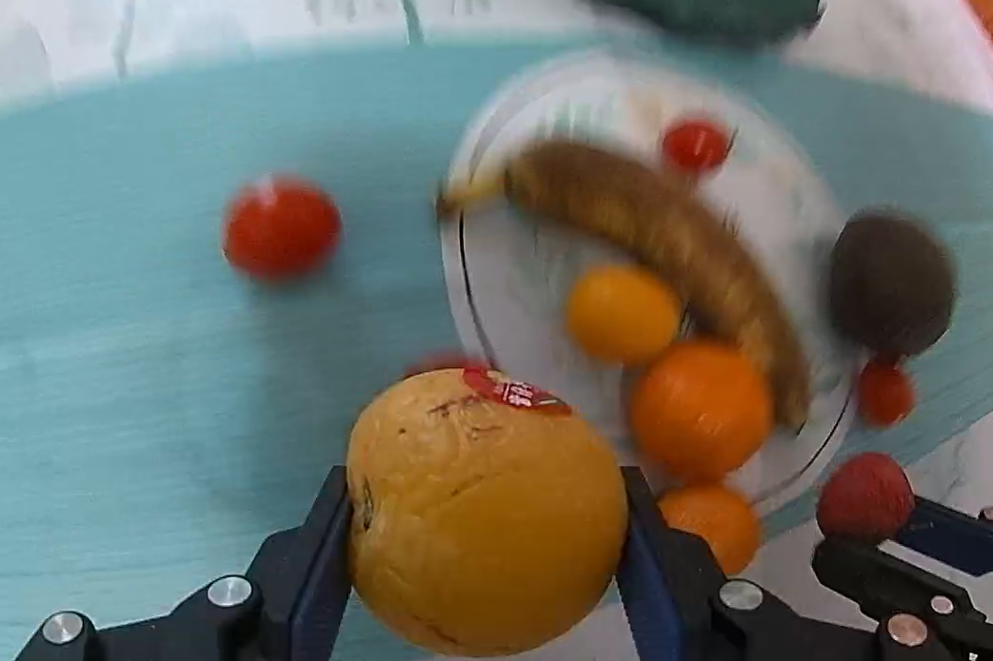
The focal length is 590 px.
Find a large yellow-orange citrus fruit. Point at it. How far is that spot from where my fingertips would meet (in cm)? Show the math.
Where the fingertips would meet: pixel (475, 486), depth ≈ 13.1 cm
Large yellow-orange citrus fruit: pixel (486, 528), depth ≈ 9.0 cm
Forward = object depth − fingertip depth = 9.0 − 13.1 = -4.1 cm
Right of the fingertips ≈ 0.2 cm
Down from the fingertips ≈ -0.4 cm
Distance = √(forward² + right² + down²) = √((-4.1)² + 0.2² + (-0.4)²) = 4.1 cm
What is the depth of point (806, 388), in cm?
19.6
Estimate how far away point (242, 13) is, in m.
0.213
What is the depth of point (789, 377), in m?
0.194
